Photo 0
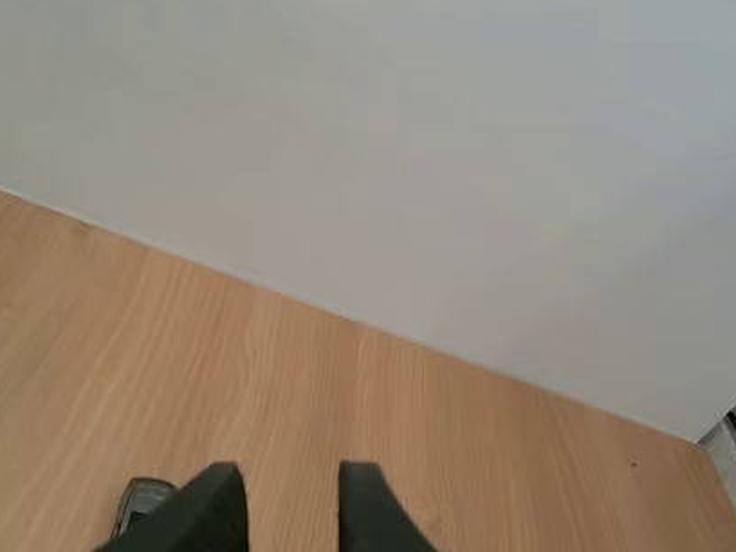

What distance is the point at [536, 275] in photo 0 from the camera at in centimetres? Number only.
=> 52
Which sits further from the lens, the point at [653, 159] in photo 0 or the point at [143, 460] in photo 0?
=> point at [653, 159] in photo 0
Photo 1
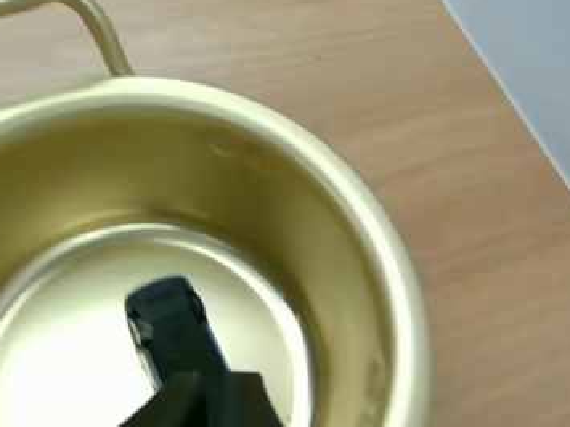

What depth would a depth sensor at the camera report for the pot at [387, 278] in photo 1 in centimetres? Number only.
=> 18
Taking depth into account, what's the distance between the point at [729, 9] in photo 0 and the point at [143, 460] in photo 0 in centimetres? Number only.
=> 42
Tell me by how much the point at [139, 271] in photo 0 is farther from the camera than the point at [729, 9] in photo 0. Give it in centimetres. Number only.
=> 8
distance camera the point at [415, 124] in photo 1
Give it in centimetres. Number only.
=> 31
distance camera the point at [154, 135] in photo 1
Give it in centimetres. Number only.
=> 21
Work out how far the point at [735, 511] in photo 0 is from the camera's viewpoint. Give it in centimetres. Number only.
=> 56
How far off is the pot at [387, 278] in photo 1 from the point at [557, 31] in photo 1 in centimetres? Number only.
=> 17
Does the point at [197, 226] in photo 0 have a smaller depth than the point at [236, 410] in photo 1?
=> No.
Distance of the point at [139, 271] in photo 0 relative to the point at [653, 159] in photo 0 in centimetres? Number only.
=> 35
